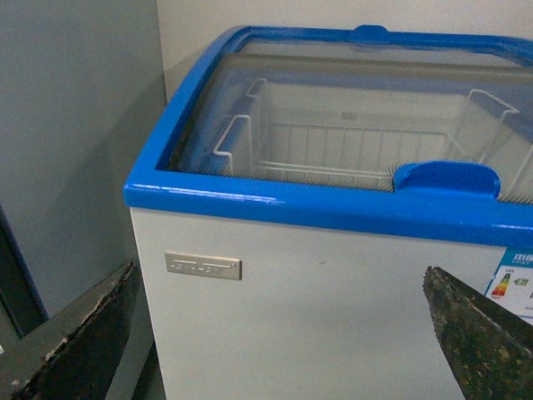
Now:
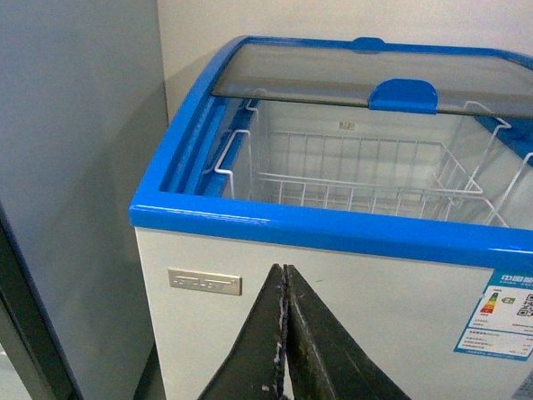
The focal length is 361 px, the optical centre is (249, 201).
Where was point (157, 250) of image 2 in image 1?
[153, 232]
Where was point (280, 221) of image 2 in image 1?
[282, 199]
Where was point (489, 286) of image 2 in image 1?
[501, 267]
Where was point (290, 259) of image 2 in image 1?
[293, 240]
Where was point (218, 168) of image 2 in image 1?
[217, 150]
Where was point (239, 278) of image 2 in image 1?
[239, 262]
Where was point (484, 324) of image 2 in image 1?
hidden
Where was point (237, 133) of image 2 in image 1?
[237, 118]
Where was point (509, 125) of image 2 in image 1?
[516, 110]
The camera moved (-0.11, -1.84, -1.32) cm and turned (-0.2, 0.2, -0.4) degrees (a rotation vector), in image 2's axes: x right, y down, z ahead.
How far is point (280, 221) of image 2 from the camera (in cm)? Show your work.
In image 1: (282, 199)
Lens distortion: small
With the camera's turn undone = (282, 199) rotated by (0.2, -0.2, 0.4) degrees = (281, 198)
Disparity in y = 198 − 221 = -23 px
Pixels from centre = 198 − 201 = -3 px
Depth = (focal length × move down − pixels from centre × move ahead) ÷ disparity = (361 × (-1.84) − (-3) × (-1.32)) ÷ (-23) = (-664.24 − 3.96) ÷ (-23) = -668.2 ÷ (-23) = 29.1 cm
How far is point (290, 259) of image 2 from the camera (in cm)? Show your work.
In image 1: (293, 240)
Lens distortion: small
With the camera's turn undone = (293, 240) rotated by (0.2, -0.2, 0.4) degrees = (291, 239)
Disparity in y = 239 − 259 = -20 px
Pixels from centre = 239 − 201 = 38 px
Depth = (focal length × move down − pixels from centre × move ahead) ÷ disparity = (361 × (-1.84) − 38 × (-1.32)) ÷ (-20) = (-664.24 − (-50.16)) ÷ (-20) = -614.08 ÷ (-20) = 30.7 cm
